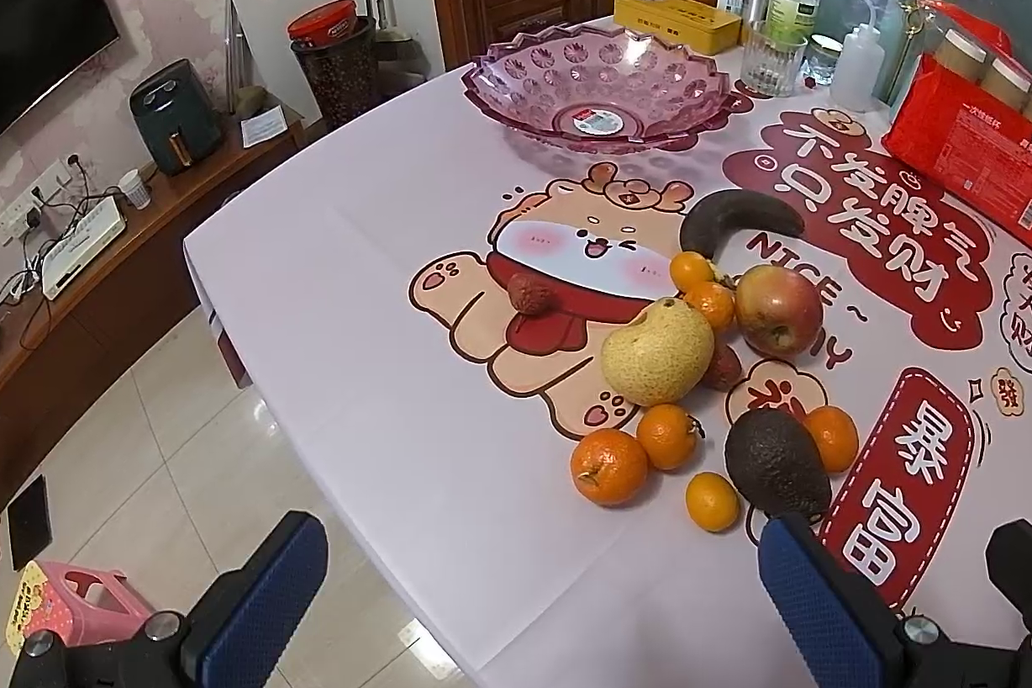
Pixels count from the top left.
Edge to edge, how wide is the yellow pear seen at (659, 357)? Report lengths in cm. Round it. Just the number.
7
